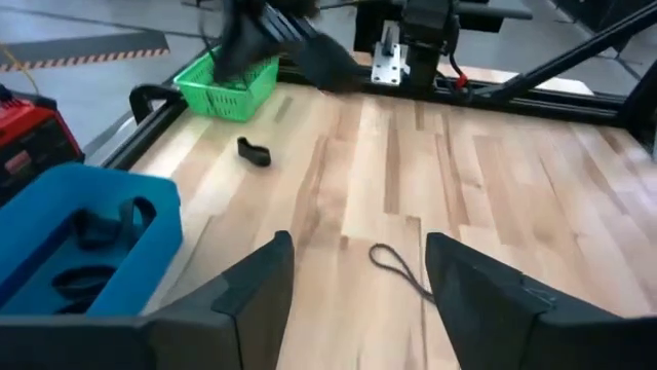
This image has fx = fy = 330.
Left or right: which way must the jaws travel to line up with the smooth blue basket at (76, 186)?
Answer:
left
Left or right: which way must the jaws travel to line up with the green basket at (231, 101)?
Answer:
left
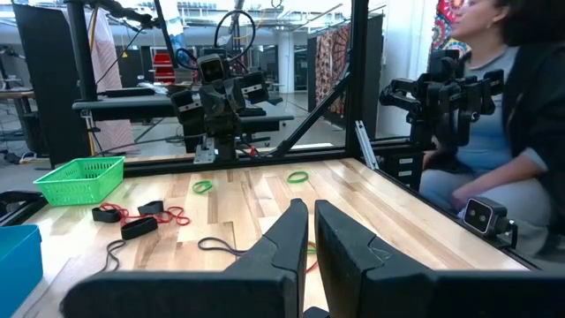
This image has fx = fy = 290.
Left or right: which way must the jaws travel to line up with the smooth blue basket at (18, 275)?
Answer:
left
